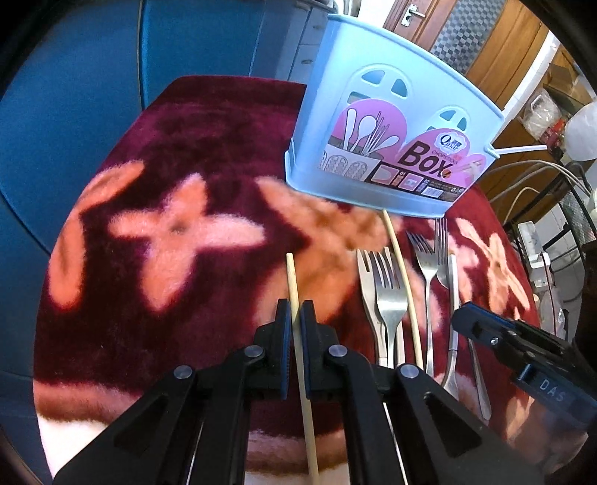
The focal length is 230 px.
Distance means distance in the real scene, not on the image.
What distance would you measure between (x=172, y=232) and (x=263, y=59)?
3.037ft

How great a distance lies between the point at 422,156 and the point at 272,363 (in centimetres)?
17.0

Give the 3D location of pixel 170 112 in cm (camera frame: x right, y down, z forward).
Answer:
(-15.4, -16.3, 20.8)

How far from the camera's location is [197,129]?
0.649 feet

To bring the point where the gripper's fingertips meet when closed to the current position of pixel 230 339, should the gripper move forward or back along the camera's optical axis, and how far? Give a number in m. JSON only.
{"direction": "back", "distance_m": 0.023}

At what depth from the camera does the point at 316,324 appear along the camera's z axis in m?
0.099

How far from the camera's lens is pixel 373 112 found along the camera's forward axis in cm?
12.1

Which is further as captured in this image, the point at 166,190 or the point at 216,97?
the point at 216,97

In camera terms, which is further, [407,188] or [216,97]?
[216,97]

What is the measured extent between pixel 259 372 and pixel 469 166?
225 millimetres

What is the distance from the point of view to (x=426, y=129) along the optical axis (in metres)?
0.126

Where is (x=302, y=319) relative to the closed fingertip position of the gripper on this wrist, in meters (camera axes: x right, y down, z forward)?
(0.002, -0.002, -0.026)

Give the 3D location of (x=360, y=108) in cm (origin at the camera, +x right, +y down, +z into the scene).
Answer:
(3.9, -8.8, 12.0)

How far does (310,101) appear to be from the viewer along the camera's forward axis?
5.32 inches

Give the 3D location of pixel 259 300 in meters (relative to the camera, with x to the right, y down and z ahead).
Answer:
(-0.021, 0.028, 0.123)

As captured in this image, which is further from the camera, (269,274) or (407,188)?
(407,188)

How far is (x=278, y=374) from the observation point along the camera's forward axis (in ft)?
0.237

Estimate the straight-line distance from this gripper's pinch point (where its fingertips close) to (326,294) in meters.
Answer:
0.020

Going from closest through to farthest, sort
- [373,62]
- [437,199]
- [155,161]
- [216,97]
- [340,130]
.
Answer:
1. [373,62]
2. [340,130]
3. [155,161]
4. [437,199]
5. [216,97]

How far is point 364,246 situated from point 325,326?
8.8 centimetres

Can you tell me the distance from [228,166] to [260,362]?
0.156 metres

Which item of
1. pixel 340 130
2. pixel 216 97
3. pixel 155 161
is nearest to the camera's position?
pixel 340 130

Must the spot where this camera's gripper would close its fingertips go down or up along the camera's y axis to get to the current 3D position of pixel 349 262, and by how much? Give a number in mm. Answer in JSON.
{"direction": "up", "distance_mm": 25}

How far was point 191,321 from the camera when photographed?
0.346 ft

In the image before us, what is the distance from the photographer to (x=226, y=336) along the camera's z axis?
0.352 ft

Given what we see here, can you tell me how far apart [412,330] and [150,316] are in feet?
0.525

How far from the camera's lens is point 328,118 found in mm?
131
